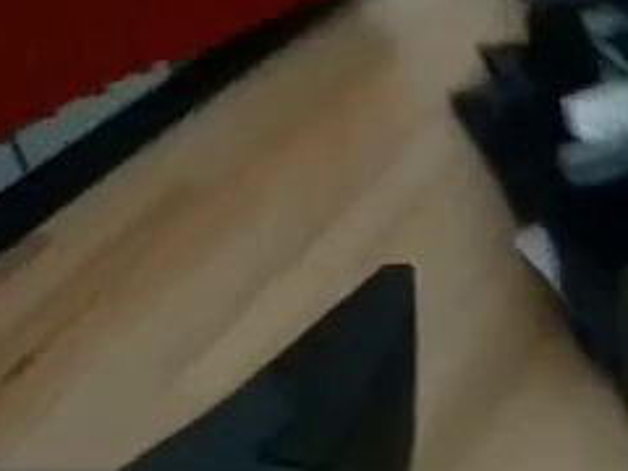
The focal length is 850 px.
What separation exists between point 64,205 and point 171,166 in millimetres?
64

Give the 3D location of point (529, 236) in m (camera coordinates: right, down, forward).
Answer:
(0.123, 0.001, 0.473)

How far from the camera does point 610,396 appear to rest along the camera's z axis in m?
0.41

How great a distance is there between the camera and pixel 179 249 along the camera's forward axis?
489 millimetres

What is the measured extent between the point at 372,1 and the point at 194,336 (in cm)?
33.5

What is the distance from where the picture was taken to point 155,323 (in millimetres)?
456

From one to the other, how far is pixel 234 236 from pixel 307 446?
16.99 inches

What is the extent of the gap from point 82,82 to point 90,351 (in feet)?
0.52

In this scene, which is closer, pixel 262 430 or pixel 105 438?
pixel 262 430

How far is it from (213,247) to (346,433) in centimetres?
42.7

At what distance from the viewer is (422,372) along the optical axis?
0.43 meters

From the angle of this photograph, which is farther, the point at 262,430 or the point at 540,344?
the point at 540,344

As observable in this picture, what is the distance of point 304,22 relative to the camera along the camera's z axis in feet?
2.11

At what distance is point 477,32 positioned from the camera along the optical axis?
0.63 m

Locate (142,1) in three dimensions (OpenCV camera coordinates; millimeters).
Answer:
(-97, -135, 498)

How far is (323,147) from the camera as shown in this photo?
54.4 cm

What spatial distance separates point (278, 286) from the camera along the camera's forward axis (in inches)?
18.41

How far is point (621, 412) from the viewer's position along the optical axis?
40.3cm

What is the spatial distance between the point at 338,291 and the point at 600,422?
151 millimetres

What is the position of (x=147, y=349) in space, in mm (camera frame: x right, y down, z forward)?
(-80, 55, 445)
